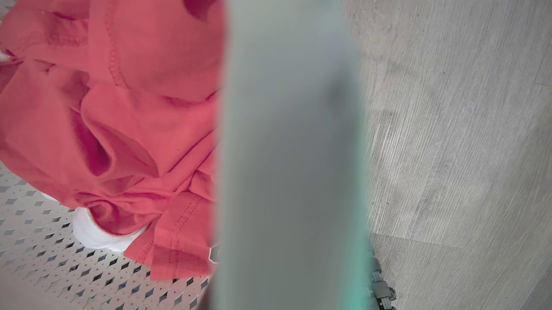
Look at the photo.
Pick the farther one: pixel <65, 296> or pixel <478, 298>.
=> pixel <478, 298>
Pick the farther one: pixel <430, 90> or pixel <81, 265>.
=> pixel <81, 265>
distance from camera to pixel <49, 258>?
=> about 40.8 centimetres
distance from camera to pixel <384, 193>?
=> about 41.2 centimetres
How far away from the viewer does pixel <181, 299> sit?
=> about 40.4 centimetres
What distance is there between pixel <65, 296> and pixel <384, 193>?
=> about 62.5 centimetres
